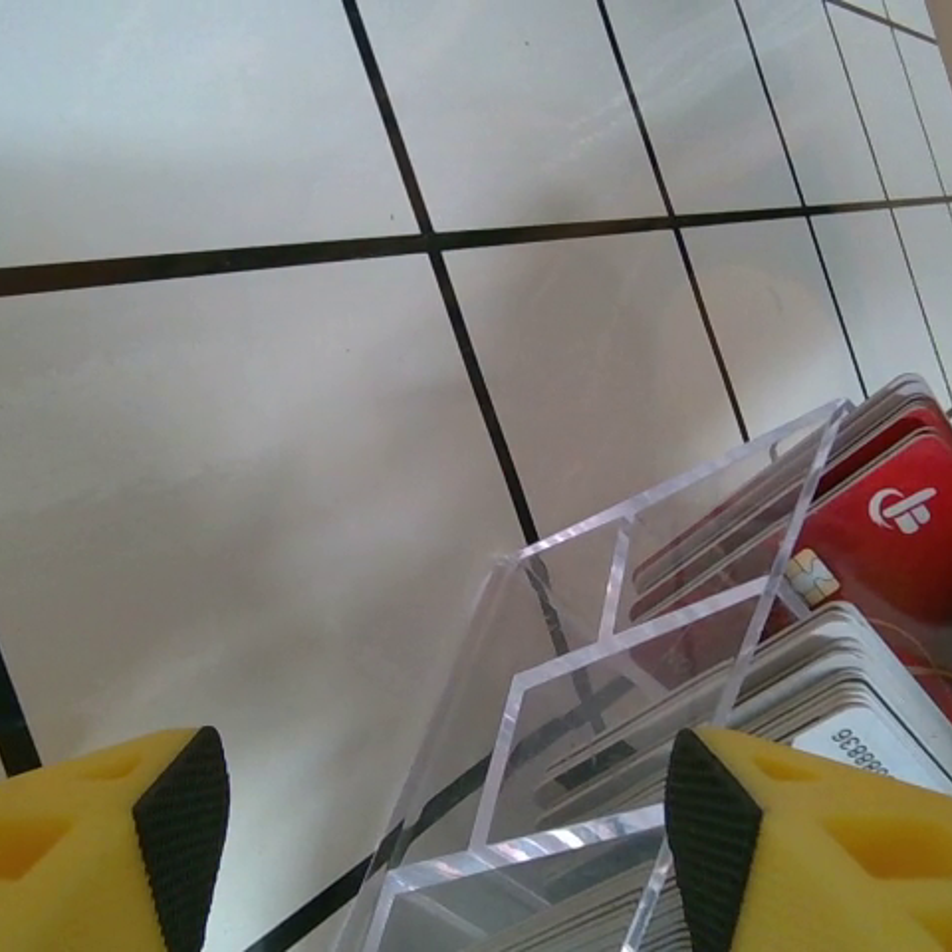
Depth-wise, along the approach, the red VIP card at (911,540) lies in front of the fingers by 3 cm.
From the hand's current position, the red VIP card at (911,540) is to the right.
